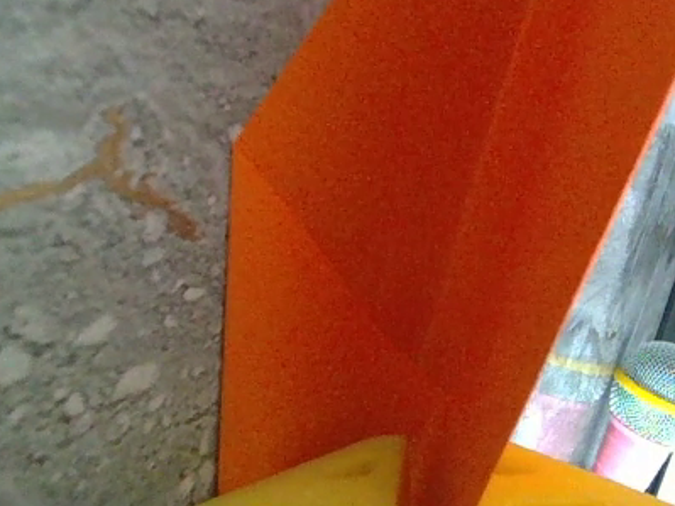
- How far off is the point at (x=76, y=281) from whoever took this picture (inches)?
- about 2.1 inches
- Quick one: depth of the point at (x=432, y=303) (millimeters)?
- about 84 millimeters
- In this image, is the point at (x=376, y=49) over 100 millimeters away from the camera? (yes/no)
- no
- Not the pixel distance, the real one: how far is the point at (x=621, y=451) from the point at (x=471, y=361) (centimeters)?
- about 32.1 centimeters
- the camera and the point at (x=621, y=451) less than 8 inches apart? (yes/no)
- no
